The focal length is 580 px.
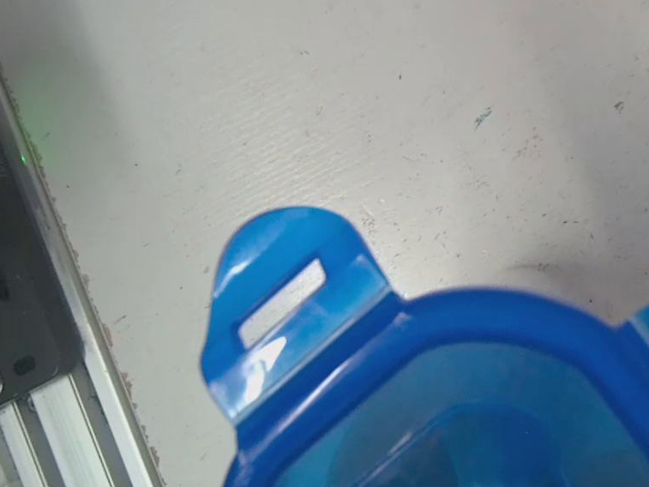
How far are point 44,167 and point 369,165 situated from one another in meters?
0.148

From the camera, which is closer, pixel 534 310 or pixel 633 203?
pixel 534 310

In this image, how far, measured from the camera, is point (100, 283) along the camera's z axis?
0.930 feet

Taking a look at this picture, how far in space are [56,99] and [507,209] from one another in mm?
205

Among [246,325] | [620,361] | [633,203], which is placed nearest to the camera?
[620,361]

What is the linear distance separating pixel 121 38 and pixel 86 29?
0.017 meters

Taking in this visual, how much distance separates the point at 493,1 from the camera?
0.220 meters

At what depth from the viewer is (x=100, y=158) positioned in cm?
28.3

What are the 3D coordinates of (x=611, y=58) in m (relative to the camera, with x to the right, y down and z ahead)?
(0.112, -0.068, 0.203)

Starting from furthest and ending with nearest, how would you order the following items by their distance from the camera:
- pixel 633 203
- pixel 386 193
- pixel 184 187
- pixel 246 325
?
pixel 184 187, pixel 386 193, pixel 633 203, pixel 246 325

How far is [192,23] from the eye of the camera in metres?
0.266

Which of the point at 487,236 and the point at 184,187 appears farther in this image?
the point at 184,187

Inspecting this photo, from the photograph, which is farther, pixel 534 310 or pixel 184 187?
pixel 184 187

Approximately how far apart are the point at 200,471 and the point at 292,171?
0.126 meters

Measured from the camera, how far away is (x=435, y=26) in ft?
0.748

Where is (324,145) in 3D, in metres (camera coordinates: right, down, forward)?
(0.003, -0.038, 0.246)

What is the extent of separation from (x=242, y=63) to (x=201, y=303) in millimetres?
97

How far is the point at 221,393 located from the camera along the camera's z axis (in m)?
0.097

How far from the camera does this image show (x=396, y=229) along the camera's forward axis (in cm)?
23.6

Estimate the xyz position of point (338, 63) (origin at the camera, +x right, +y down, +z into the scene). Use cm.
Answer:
(0.8, -7.0, 24.3)

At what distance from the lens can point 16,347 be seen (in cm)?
28.7

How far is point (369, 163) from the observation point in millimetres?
239
